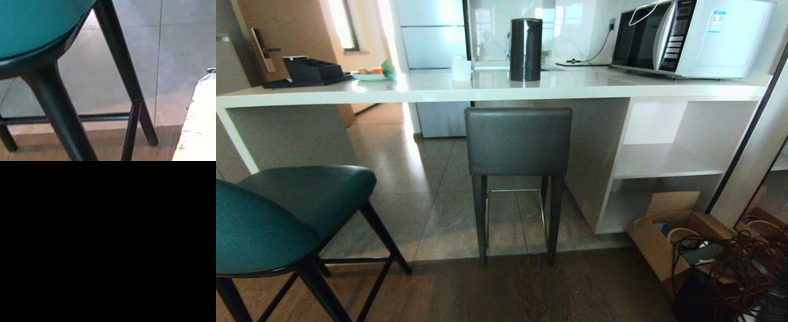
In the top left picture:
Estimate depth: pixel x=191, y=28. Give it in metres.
Approximately 1.433 metres
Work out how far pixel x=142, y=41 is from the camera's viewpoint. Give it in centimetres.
Approximately 141.5 centimetres
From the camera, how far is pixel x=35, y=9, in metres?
Approximately 0.383 metres
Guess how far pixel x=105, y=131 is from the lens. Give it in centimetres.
Approximately 106.0 centimetres
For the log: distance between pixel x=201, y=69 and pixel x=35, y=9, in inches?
Approximately 35.9 inches
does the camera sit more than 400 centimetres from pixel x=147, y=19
No
